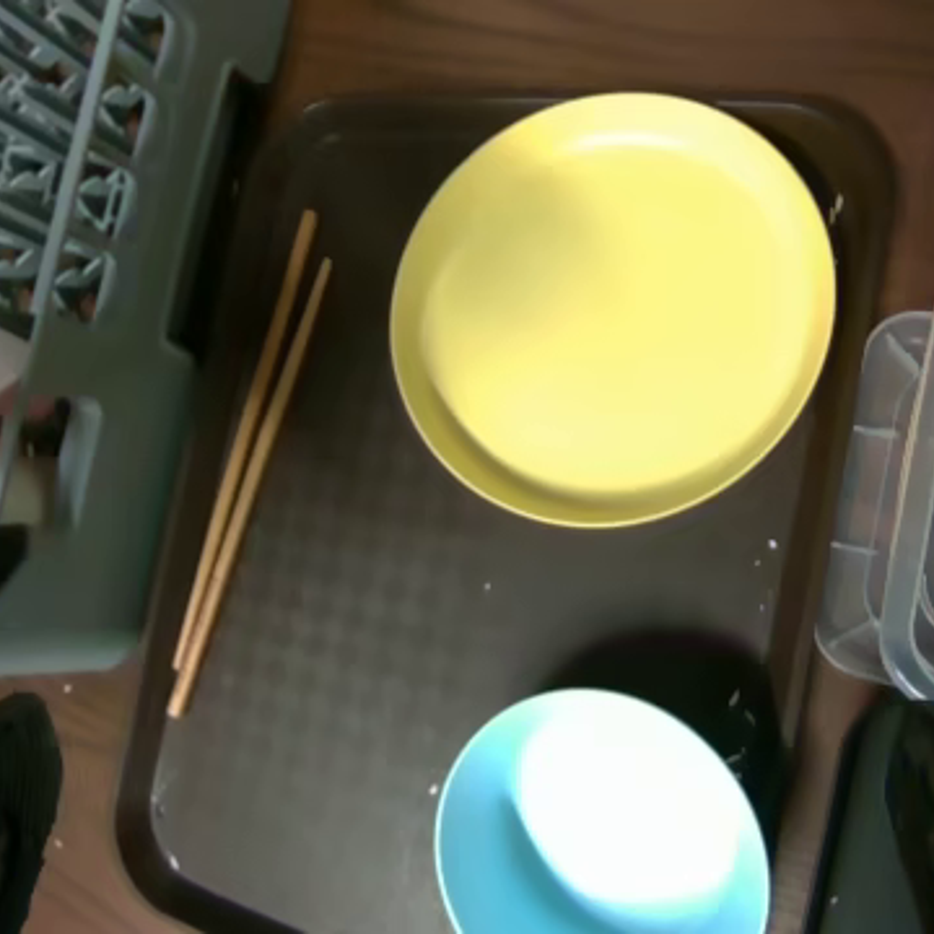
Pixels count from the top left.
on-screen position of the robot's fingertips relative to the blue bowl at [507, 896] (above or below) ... Above
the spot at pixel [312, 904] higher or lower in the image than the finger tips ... Lower
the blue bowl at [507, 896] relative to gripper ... Right by 0.02 m; down by 0.23 m; forward by 0.16 m
